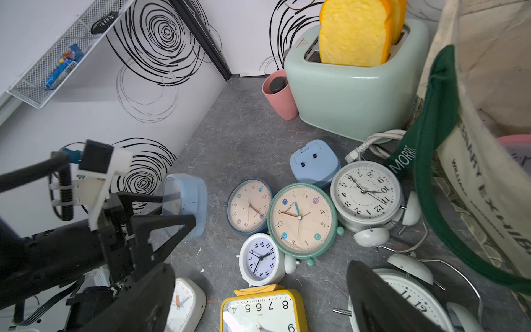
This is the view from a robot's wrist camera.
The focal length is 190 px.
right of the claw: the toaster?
Yes
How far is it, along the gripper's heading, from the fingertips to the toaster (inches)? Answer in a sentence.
The axial distance from the jaws to the toaster is 10.3 inches.
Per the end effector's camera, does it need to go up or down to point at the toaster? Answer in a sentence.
In the wrist camera frame, the gripper points at the toaster by going up.
